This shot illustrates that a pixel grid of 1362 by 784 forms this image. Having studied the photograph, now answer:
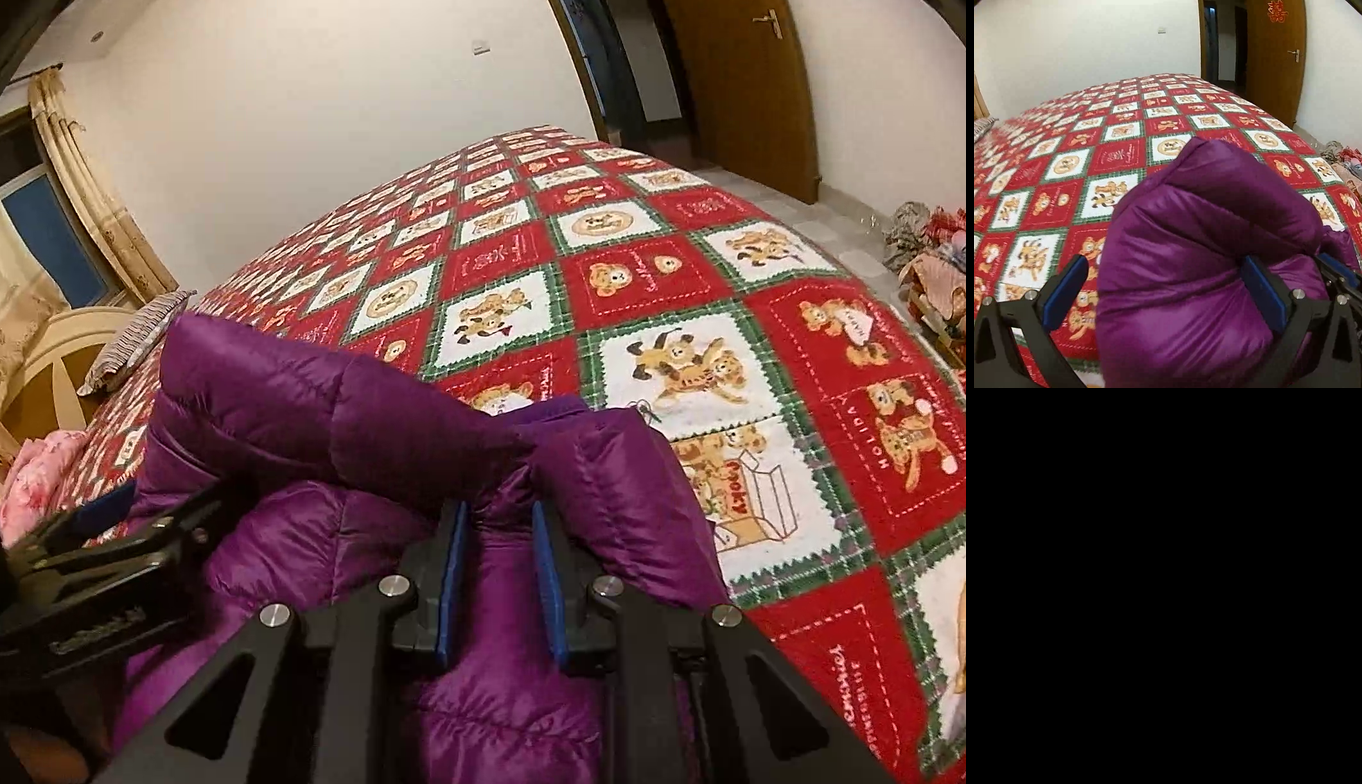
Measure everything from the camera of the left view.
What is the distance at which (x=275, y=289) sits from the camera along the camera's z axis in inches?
23.94

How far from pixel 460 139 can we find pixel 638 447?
2.096 m

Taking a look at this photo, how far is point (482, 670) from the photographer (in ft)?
0.249

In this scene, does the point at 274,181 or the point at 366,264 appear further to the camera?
the point at 274,181

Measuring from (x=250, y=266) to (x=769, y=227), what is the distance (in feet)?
4.462

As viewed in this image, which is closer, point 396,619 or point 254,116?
point 396,619

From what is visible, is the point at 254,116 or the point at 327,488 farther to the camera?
the point at 254,116

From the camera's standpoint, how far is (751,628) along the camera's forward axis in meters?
0.054

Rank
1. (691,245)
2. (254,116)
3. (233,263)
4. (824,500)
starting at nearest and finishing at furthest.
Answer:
(824,500) < (691,245) < (254,116) < (233,263)

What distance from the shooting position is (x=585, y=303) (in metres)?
0.225

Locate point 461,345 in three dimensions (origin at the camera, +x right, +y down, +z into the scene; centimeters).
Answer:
(-1.3, -2.8, 24.2)

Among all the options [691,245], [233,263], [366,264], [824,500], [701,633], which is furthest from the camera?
[233,263]

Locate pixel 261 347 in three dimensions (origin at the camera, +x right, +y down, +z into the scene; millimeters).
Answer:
(-75, -16, 118)

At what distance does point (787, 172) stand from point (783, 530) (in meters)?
2.226

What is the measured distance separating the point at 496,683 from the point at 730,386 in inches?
5.64

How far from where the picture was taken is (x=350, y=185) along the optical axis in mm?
1814

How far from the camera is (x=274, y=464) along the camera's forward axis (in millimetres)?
121

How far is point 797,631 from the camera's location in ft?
0.237

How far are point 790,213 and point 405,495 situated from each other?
6.686 feet

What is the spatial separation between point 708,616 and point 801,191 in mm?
2227

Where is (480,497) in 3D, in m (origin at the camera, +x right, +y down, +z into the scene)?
(-0.001, 0.034, 0.124)

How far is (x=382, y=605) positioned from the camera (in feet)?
0.227

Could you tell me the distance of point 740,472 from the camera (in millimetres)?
119
